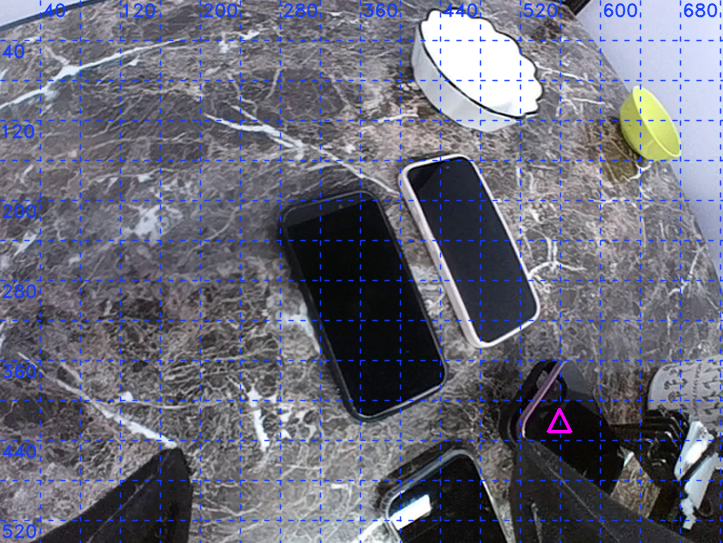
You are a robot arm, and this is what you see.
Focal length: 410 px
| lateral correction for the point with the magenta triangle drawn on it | 16cm to the right. |
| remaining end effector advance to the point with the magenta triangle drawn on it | 12cm. |
